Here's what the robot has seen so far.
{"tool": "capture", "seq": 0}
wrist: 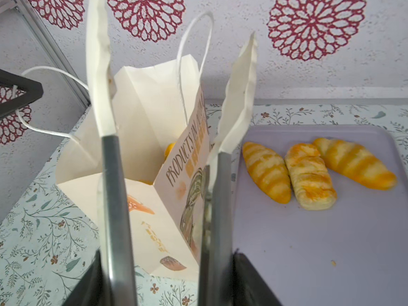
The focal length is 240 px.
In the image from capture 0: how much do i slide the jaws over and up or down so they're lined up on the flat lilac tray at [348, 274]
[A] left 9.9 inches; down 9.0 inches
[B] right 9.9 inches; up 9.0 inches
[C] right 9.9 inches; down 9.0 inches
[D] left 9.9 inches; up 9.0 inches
[C] right 9.9 inches; down 9.0 inches
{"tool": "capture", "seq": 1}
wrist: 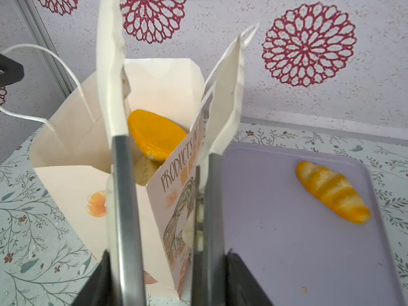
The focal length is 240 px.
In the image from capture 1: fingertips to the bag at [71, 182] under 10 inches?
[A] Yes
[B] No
[A] Yes
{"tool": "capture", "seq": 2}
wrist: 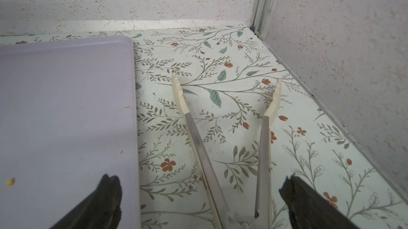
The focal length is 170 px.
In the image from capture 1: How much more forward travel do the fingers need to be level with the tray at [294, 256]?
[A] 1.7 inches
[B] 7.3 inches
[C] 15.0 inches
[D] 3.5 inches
[B] 7.3 inches
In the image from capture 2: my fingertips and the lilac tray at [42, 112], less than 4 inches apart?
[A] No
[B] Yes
[A] No
